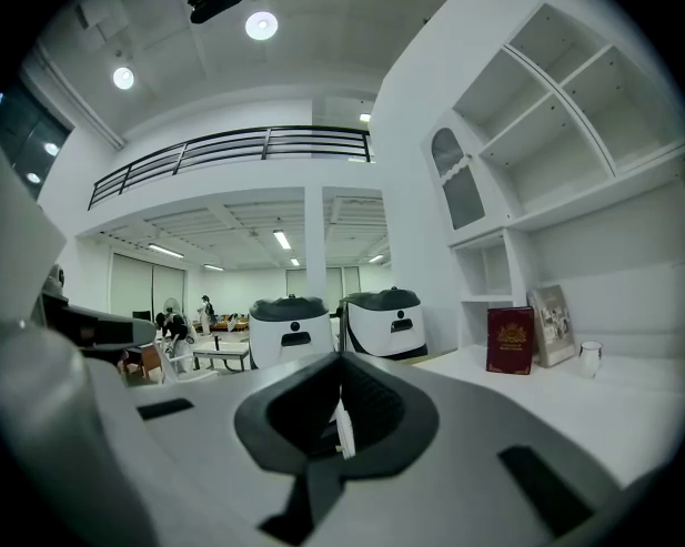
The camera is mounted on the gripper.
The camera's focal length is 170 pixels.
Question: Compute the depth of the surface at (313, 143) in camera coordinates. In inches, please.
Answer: around 88.7 in

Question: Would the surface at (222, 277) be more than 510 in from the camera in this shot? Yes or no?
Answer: no

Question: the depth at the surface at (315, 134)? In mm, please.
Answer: around 2271 mm

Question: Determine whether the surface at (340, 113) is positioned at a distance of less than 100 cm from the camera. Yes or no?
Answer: no

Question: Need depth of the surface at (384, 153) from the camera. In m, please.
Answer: around 1.913 m

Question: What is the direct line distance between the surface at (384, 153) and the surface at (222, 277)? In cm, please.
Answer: around 725.8 cm

